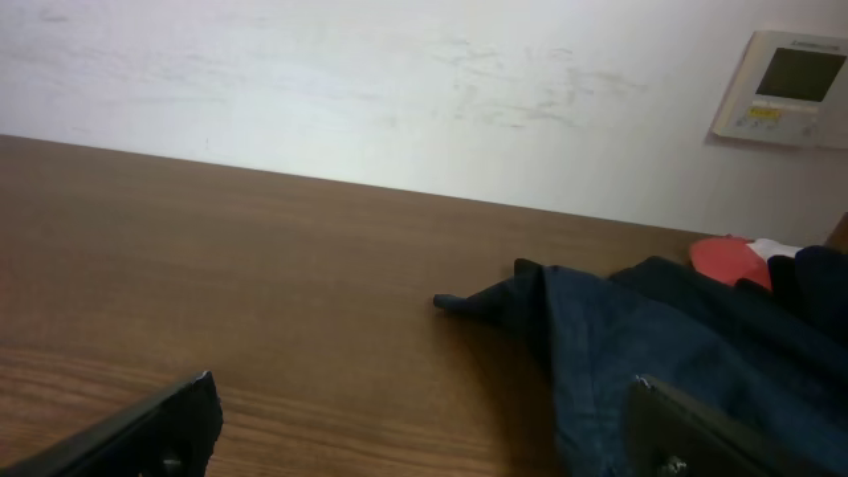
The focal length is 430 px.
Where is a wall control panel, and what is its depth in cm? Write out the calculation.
Pixel: (791, 88)
Edges: (780, 142), (784, 32)
Size in the image = √((784 − 780)² + (142 − 32)²) = 110 px
Physical size ≈ 13.0 cm
Distance = focal length × physical size ÷ size in the image = 430 × 13.0 ÷ 110 = 50.8 cm
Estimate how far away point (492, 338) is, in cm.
37.3
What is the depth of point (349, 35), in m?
0.54
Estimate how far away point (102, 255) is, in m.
0.42
